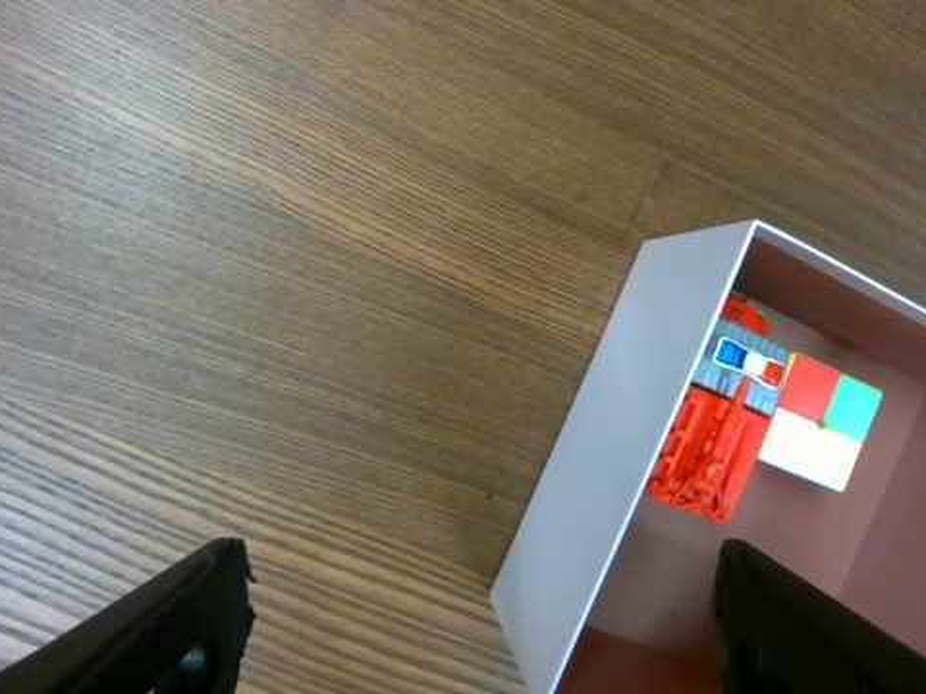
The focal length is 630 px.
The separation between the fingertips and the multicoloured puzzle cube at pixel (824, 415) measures 0.230 metres.
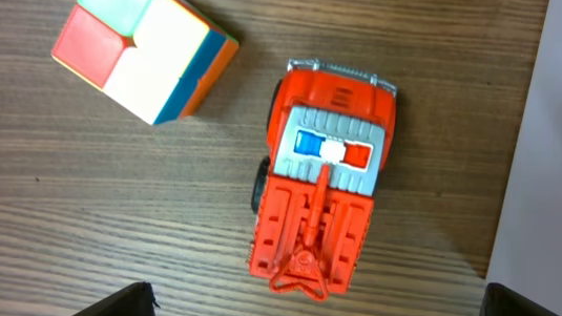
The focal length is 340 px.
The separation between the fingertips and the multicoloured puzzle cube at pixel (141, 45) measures 0.122 metres.
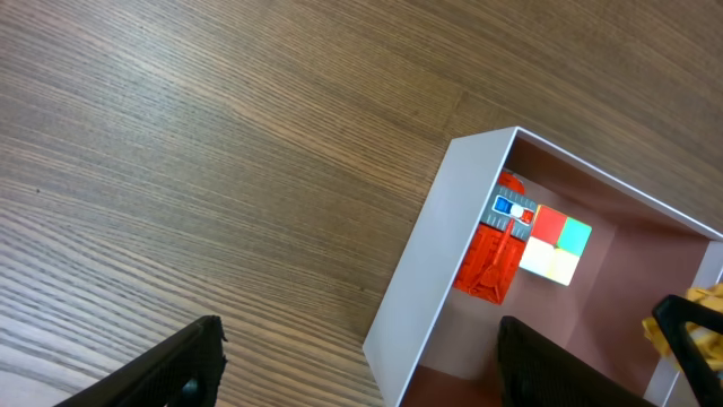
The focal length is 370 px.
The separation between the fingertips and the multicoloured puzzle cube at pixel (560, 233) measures 0.231 metres.
